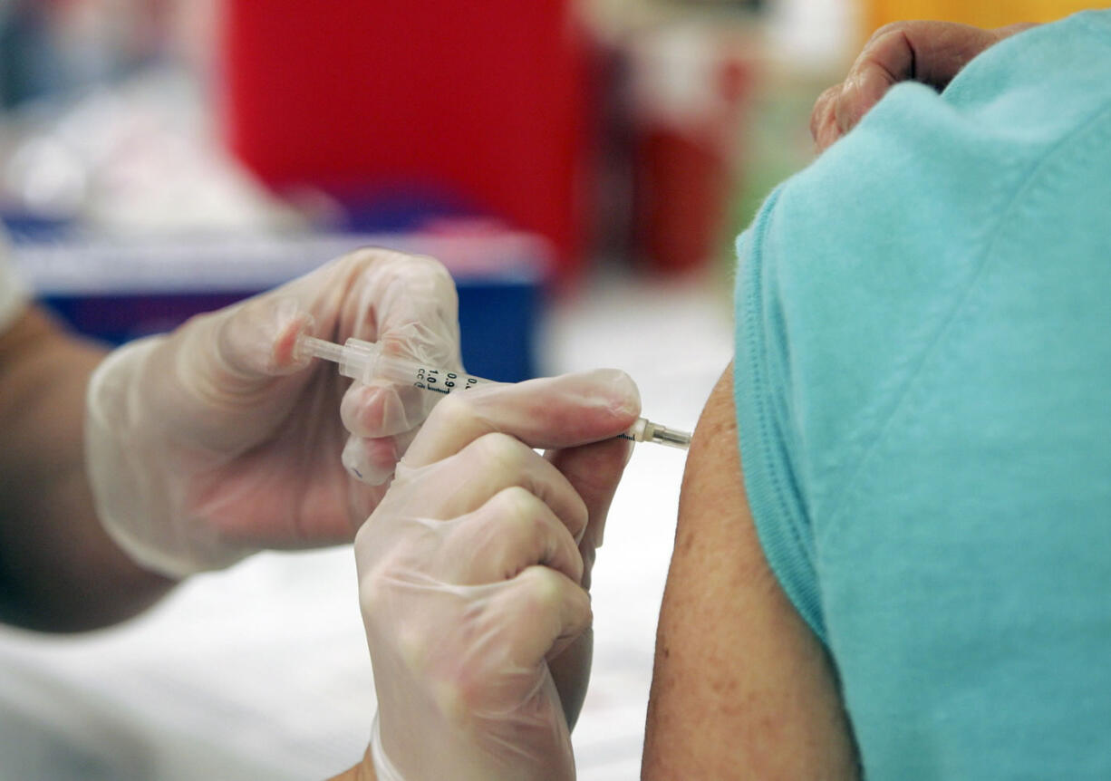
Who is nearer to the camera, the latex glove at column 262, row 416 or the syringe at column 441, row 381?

the syringe

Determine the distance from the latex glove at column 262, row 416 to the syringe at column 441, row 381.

3.3 in

